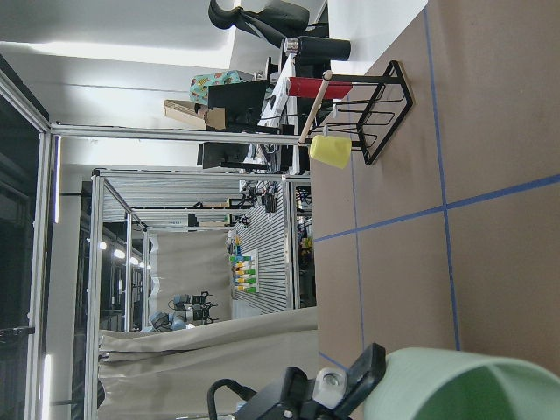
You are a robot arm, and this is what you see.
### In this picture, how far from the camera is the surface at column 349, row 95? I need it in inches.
approx. 46 inches

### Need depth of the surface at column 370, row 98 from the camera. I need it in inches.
approx. 39 inches

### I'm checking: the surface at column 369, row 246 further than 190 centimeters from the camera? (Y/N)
N

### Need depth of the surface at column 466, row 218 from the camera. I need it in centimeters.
approx. 67 centimeters

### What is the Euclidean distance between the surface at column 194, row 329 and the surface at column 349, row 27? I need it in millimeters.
approx. 1479 millimeters

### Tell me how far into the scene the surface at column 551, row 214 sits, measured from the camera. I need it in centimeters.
approx. 52 centimeters

